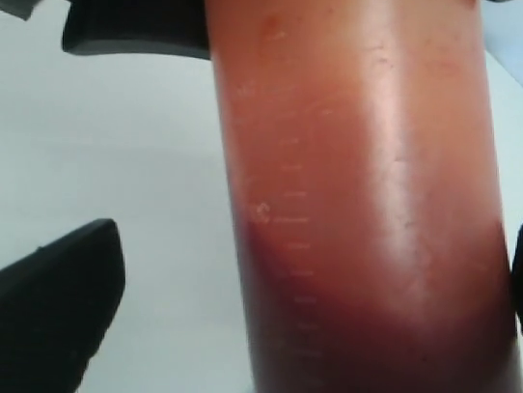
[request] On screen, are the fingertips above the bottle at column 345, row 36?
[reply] No.
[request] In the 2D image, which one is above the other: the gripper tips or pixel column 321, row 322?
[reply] The gripper tips appear above pixel column 321, row 322 in the 2D image.
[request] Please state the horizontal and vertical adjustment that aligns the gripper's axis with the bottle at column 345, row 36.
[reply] 0.2 inches to the right and 2.5 inches up to line up with the bottle.
